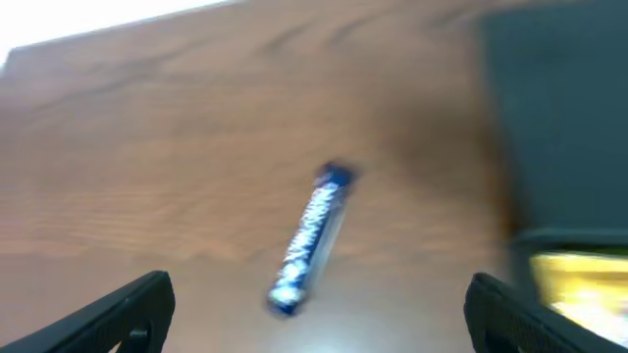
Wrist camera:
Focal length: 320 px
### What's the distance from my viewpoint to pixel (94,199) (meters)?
0.409

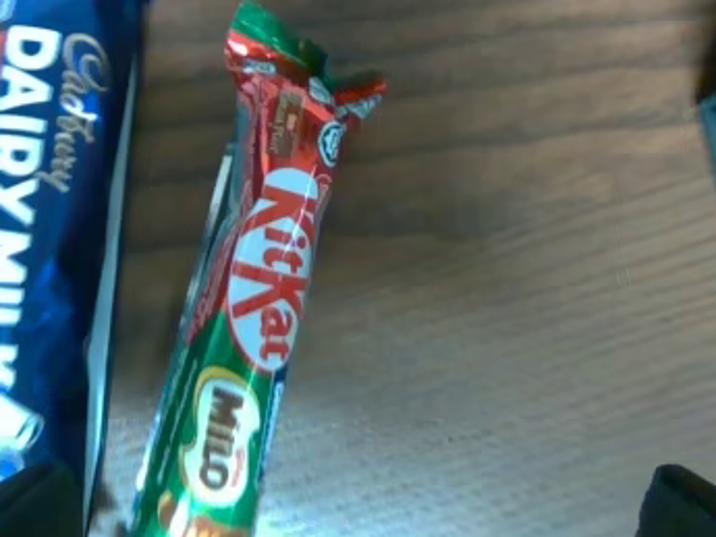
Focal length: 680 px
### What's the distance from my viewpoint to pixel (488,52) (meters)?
0.170

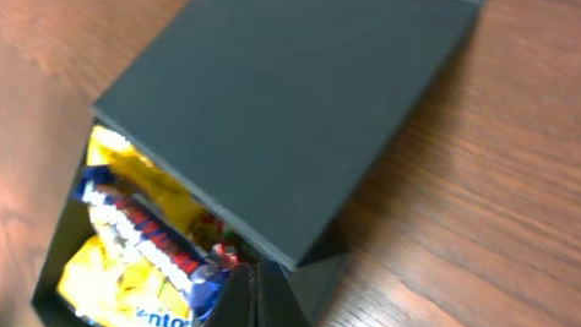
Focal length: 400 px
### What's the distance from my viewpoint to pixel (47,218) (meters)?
0.459

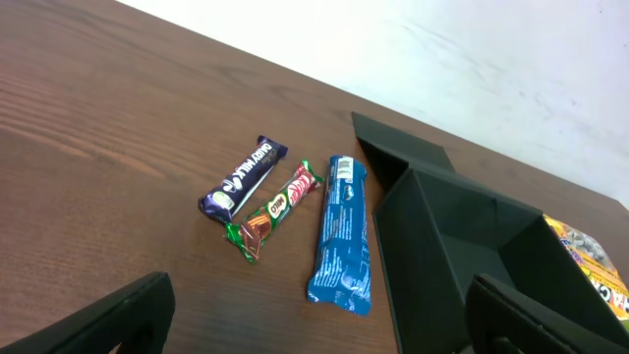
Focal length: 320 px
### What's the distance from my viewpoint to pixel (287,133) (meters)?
0.438

